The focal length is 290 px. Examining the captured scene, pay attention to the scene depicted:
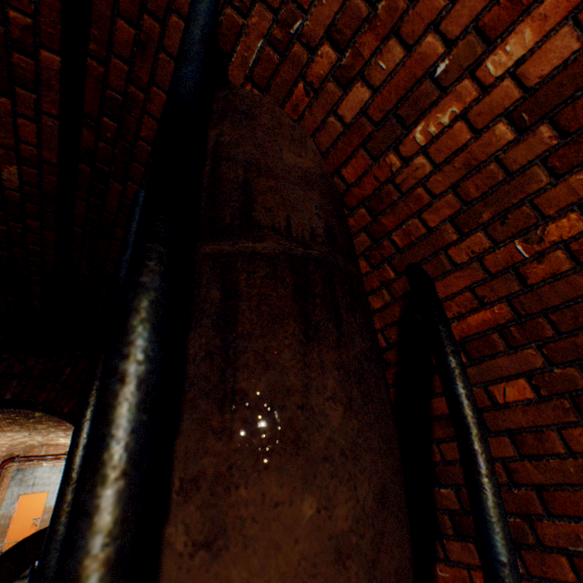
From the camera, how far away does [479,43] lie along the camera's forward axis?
92cm

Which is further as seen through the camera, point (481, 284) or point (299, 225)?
point (481, 284)

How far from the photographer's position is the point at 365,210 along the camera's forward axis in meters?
1.35

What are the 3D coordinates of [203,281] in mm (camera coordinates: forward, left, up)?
(872, 263, 31)

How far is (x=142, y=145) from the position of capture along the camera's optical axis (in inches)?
63.6

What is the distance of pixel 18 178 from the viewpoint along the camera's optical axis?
1697 mm

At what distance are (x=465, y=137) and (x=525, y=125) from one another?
6.5 inches

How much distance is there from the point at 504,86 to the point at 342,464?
123 centimetres

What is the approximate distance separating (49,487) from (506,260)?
19970 millimetres

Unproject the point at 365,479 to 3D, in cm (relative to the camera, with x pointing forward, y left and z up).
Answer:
(72, -18, -46)

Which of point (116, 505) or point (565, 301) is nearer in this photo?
point (116, 505)

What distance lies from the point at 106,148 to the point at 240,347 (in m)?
1.61

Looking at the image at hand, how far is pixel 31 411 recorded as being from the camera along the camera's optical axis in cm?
784

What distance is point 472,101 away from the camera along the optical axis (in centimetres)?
99

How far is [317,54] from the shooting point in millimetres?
1127

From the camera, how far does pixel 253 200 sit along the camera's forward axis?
104 centimetres

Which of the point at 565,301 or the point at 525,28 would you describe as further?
the point at 565,301

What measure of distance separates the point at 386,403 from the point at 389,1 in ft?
4.31

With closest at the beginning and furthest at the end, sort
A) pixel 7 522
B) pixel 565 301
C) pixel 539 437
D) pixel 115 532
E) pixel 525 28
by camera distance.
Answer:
1. pixel 115 532
2. pixel 525 28
3. pixel 565 301
4. pixel 539 437
5. pixel 7 522

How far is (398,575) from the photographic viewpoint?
2.34 feet

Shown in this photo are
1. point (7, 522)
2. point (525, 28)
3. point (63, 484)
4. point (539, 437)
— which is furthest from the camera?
point (7, 522)

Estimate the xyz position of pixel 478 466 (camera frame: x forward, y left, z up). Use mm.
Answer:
(935, -600, -562)

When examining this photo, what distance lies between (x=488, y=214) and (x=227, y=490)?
3.97 ft
